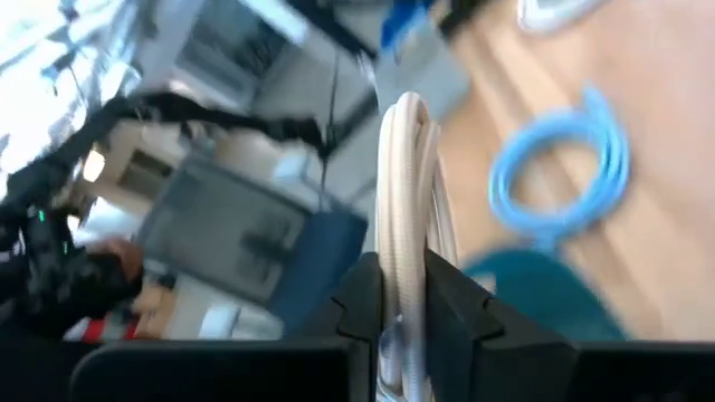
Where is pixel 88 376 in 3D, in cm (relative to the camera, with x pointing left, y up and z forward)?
(2.7, -1.7, 3.6)

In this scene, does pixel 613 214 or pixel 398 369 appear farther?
pixel 613 214

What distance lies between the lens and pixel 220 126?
0.741m

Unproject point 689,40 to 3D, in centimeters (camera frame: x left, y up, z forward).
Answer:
(-30.3, 14.9, 32.7)

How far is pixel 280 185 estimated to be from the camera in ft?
5.153

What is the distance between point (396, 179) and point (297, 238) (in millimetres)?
1562

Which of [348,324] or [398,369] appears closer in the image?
[348,324]

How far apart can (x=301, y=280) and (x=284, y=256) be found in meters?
0.244

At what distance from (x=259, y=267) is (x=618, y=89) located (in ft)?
4.675

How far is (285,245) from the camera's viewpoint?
1608mm

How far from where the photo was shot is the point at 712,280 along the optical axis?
0.791 ft

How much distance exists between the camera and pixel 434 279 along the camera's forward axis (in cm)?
8.3

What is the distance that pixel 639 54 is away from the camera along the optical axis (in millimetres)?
361

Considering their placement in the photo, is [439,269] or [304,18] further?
[304,18]

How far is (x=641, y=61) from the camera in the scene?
35.4 centimetres

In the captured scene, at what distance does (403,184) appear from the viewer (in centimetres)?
9.7

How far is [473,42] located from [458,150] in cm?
23.5
